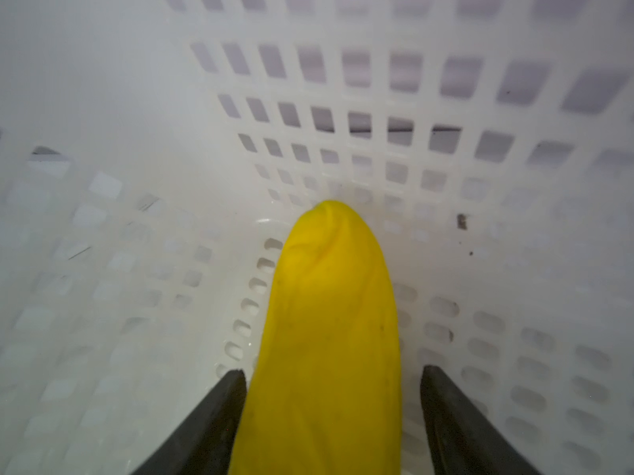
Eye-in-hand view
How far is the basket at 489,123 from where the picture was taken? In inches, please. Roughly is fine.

The camera is 2 in from the basket at 489,123.

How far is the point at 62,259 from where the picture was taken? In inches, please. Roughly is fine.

The camera is 3 in from the point at 62,259.

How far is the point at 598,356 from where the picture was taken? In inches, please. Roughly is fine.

The camera is 3 in from the point at 598,356.

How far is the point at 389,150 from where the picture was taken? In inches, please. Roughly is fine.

The camera is 3 in from the point at 389,150.

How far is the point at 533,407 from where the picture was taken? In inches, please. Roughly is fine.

The camera is 3 in from the point at 533,407.

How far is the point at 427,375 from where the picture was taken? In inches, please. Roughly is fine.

The camera is 3 in from the point at 427,375.

